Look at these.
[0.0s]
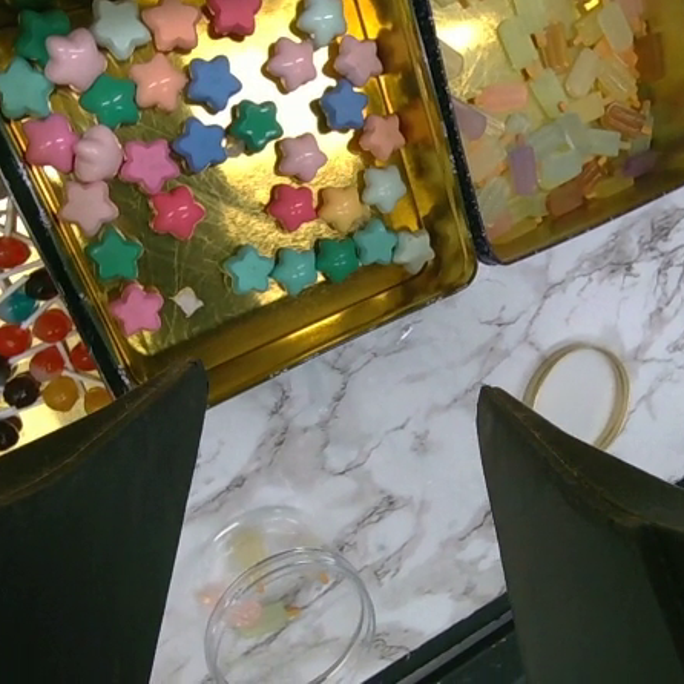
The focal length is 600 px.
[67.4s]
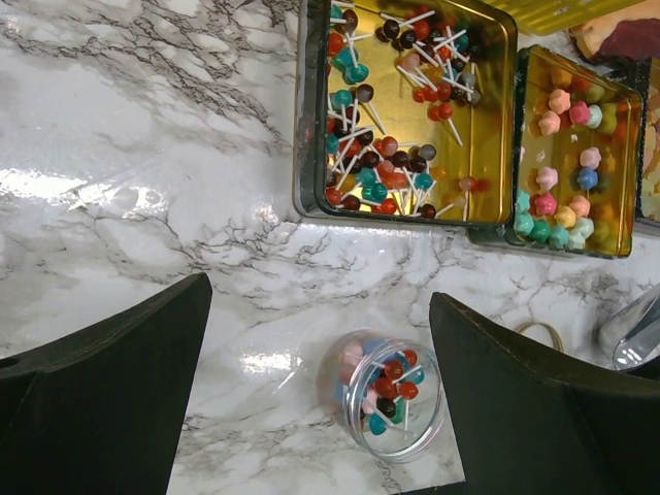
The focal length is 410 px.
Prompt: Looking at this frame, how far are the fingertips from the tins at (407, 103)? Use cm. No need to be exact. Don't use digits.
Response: Twenty-five centimetres

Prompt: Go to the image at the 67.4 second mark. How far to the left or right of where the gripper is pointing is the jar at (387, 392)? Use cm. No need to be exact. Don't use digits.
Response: Right by five centimetres

